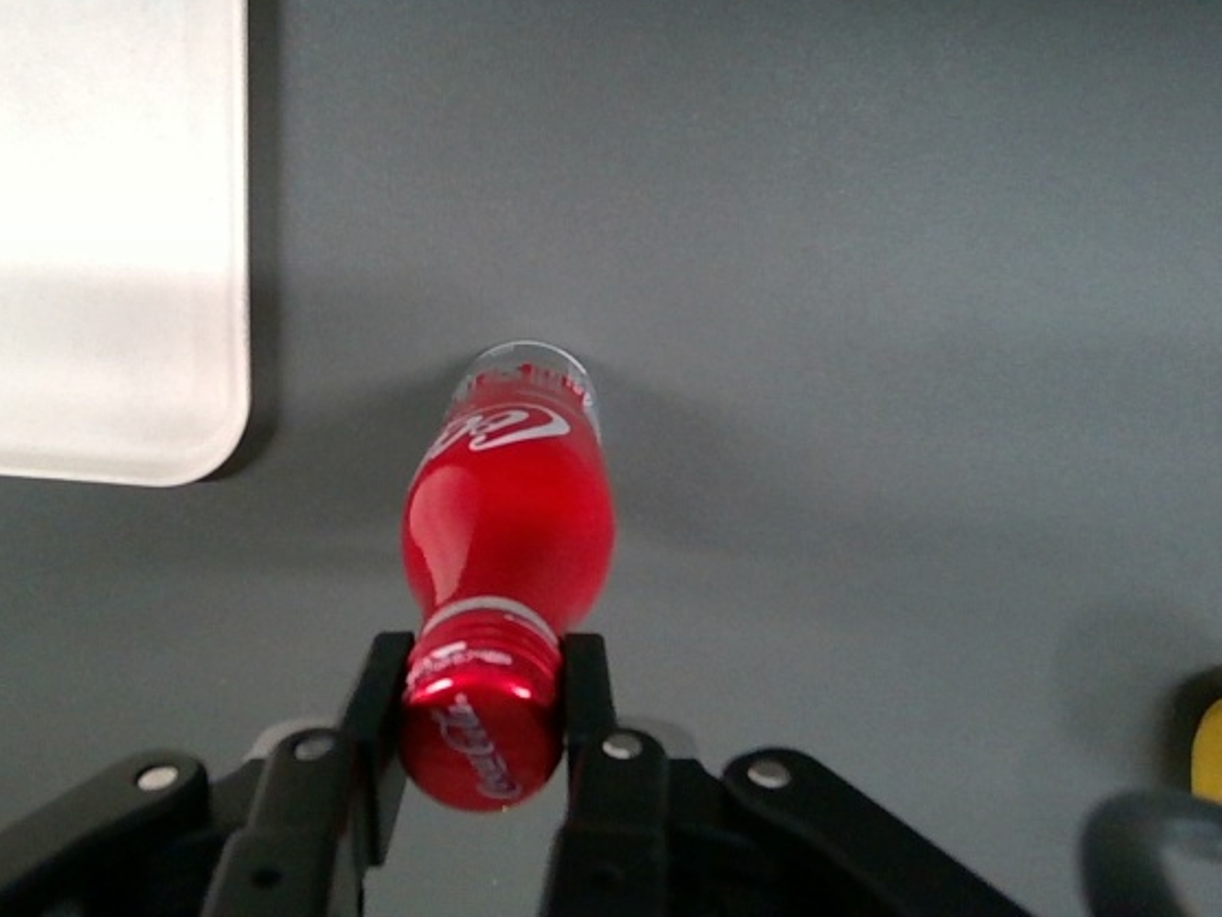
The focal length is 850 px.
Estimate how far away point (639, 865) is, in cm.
7.8
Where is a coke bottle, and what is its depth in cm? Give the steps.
Position in the image: (503, 521)
Edges: (406, 576), (606, 576)
Apparent size = 606 − 406 = 200 px
Actual size ≈ 4.4 cm
Distance from the camera = focal length × actual size ÷ apparent size = 850 × 4.4 ÷ 200 = 18.7 cm
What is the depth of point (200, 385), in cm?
30.3
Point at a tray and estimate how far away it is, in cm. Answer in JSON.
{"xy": [27, 172], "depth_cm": 28.5}
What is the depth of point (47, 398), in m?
0.305
